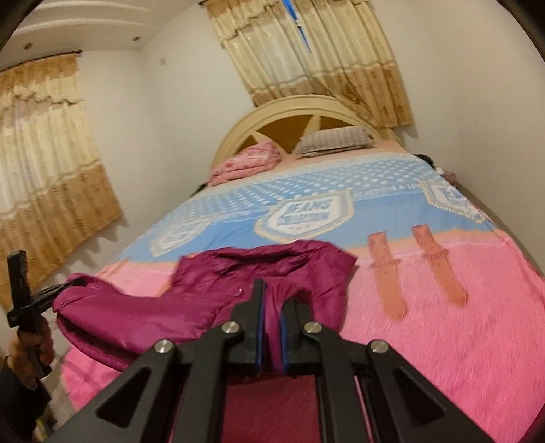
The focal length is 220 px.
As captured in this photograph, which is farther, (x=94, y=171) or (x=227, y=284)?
(x=94, y=171)

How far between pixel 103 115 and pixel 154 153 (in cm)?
81.7

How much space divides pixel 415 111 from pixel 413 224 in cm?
168.0

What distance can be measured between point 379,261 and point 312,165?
1052 mm

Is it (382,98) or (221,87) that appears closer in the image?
(382,98)

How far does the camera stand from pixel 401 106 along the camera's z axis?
1.437 meters

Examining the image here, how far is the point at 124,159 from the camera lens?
5.874 feet

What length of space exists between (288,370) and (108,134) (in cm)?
244.2

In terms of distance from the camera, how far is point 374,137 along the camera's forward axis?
60.69 inches

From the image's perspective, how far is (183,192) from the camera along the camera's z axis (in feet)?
8.510

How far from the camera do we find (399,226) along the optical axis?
19.20 inches

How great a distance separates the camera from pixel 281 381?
241mm

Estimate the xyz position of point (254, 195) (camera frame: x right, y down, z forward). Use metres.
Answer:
(-0.095, -0.135, 1.115)

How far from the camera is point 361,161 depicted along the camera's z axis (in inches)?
44.20

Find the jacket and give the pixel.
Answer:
(212,286)

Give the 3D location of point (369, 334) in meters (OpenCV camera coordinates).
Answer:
(0.147, 0.167, 0.269)

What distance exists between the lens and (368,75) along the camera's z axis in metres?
1.399

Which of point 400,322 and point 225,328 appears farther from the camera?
point 400,322
